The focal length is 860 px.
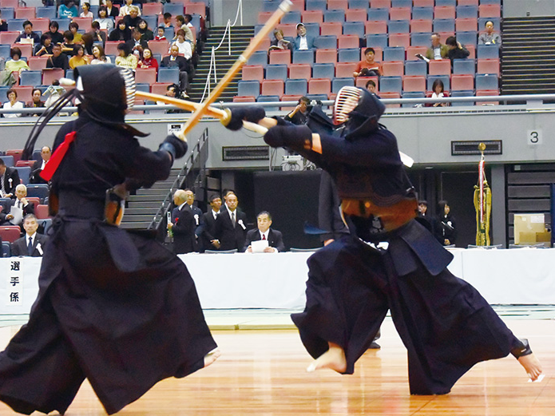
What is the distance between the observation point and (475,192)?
1705 cm

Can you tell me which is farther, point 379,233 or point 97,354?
point 379,233

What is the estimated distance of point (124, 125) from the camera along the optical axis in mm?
4999

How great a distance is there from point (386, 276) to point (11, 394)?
2.41m

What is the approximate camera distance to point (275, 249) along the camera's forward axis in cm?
1324

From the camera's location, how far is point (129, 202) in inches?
703

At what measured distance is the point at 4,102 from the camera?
65.9ft

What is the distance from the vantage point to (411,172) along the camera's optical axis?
2030cm

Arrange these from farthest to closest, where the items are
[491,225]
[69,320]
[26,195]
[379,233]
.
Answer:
[491,225], [26,195], [379,233], [69,320]

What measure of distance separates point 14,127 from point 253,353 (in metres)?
12.6

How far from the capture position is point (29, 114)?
19.1 m

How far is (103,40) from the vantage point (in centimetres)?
2145

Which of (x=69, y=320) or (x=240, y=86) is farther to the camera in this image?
(x=240, y=86)

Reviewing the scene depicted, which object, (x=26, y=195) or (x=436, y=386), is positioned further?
(x=26, y=195)

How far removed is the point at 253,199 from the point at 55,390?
16277 millimetres

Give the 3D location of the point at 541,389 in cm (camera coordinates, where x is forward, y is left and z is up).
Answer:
(557, -170, -117)

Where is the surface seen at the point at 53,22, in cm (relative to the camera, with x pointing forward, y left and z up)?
(2140, 558, 463)

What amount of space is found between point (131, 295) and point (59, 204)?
0.70 meters

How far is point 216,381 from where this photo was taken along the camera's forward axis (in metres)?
6.42

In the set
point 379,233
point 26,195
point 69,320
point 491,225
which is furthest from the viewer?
point 491,225

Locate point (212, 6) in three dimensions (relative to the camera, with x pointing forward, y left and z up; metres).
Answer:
(24.85, 1.89, 5.82)

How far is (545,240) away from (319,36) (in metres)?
7.76

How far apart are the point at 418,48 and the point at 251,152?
4.94 meters
